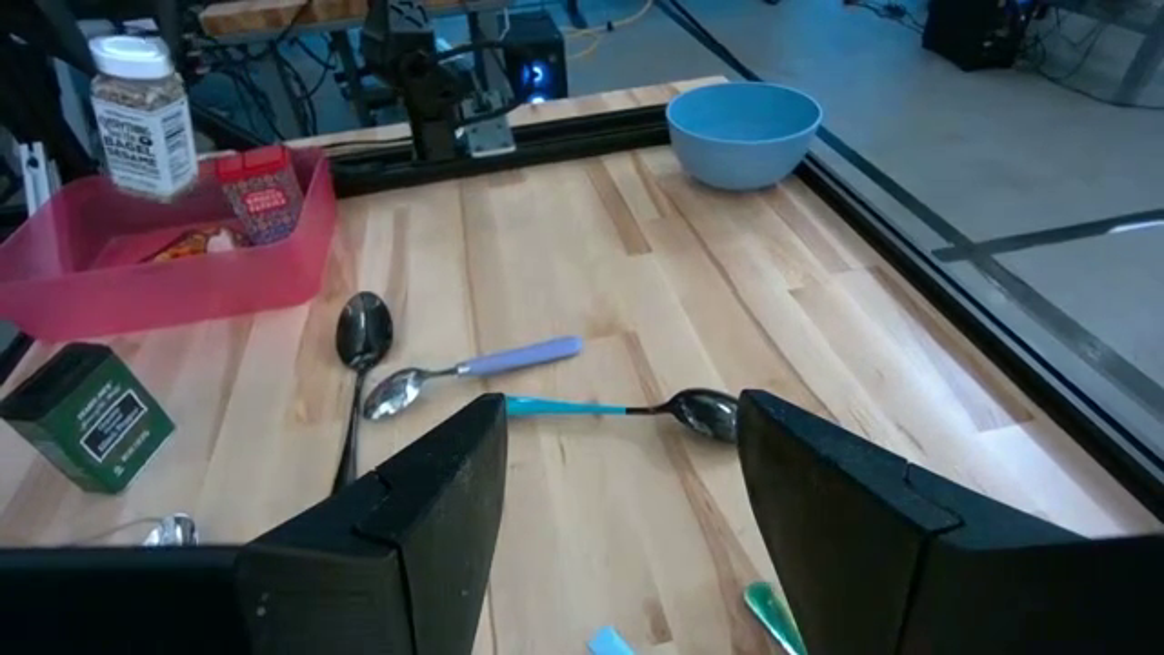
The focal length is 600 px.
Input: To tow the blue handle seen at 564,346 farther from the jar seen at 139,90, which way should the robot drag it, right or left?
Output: Right
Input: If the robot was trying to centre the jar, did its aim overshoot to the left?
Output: No
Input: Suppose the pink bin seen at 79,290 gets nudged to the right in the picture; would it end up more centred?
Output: Yes
